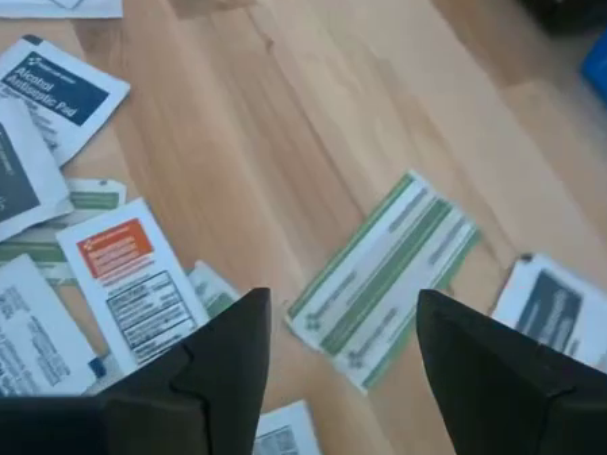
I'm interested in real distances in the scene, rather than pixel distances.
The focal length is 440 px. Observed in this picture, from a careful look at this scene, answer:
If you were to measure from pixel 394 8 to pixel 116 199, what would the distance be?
0.169 meters

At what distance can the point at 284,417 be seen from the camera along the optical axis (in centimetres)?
14.0

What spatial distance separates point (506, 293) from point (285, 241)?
0.294ft

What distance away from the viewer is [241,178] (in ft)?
0.567

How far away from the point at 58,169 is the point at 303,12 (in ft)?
0.442

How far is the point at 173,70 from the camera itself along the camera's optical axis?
18.7 cm

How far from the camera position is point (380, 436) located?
5.68 inches

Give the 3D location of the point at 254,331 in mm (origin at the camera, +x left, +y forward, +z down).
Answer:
(9, 85, 20)

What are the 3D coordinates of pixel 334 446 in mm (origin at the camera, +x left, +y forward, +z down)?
(-10, 141, 71)

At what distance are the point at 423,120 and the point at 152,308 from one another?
5.57 inches

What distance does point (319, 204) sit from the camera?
17.4 cm

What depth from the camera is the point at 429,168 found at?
7.53 inches

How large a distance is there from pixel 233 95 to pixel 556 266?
154 mm

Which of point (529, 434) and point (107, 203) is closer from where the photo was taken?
point (529, 434)

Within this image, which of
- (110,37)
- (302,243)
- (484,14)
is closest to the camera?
(302,243)

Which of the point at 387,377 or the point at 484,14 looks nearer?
the point at 387,377

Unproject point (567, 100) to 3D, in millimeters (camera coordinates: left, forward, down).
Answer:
(-135, 224, -65)

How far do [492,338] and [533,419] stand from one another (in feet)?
0.056

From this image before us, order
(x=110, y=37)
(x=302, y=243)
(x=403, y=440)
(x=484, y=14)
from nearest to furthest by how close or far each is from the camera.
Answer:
(x=403, y=440) → (x=302, y=243) → (x=110, y=37) → (x=484, y=14)

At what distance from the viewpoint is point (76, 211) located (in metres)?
0.155

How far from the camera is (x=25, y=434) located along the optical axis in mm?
35

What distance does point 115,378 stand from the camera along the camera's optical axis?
0.136 meters
